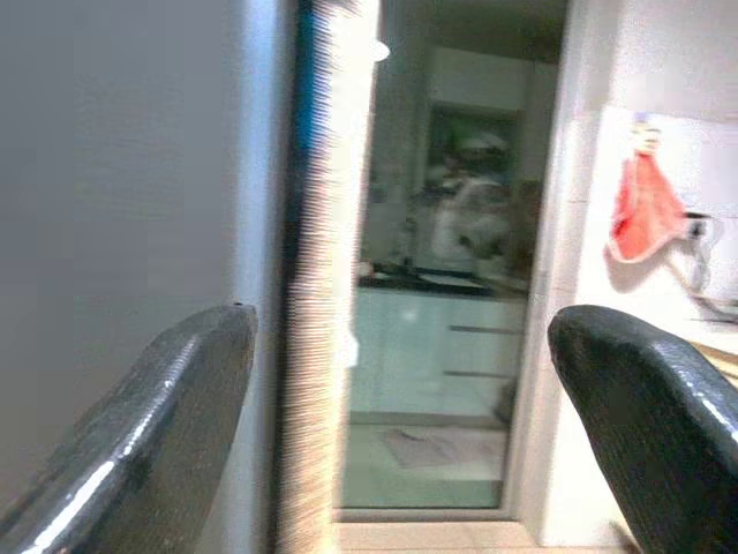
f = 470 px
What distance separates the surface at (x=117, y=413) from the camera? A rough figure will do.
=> around 6 centimetres
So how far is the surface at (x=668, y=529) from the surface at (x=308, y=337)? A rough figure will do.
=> around 17 centimetres
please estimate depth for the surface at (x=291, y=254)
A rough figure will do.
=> around 21 centimetres
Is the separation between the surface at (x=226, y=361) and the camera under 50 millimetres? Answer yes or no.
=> no
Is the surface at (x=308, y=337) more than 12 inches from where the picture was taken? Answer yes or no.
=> no
